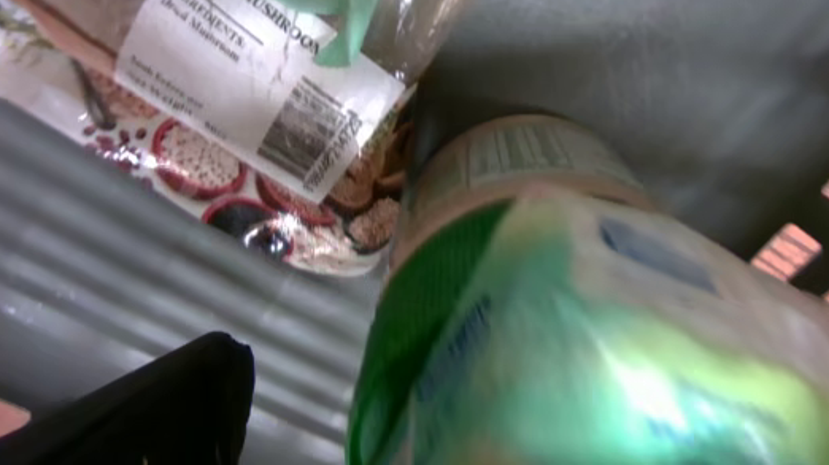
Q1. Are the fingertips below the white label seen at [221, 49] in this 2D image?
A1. Yes

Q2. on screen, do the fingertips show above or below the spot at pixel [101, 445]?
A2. Above

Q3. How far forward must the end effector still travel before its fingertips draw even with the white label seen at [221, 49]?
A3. Around 0.030 m

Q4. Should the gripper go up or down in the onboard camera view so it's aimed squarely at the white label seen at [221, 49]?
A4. Up

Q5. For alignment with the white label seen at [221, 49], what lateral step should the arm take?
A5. Left 0.052 m

